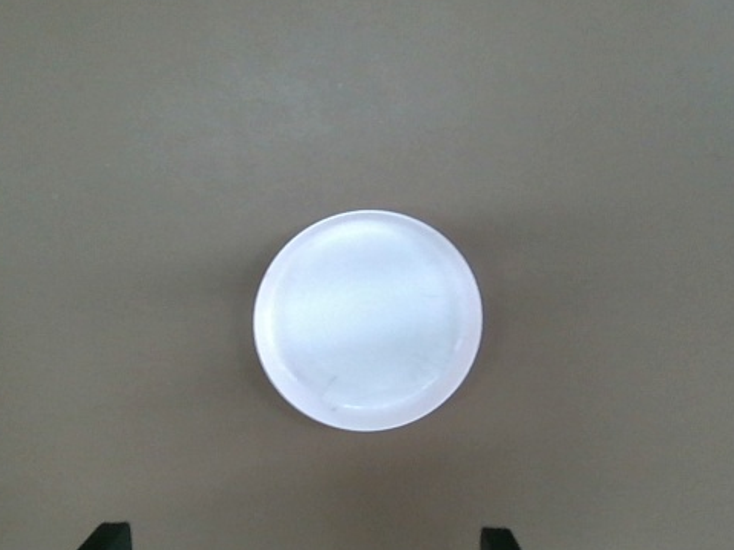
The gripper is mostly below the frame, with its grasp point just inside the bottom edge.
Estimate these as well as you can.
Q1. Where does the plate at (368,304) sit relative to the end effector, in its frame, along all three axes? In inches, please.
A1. 1.2 inches to the right; 1.5 inches up; 13.3 inches forward

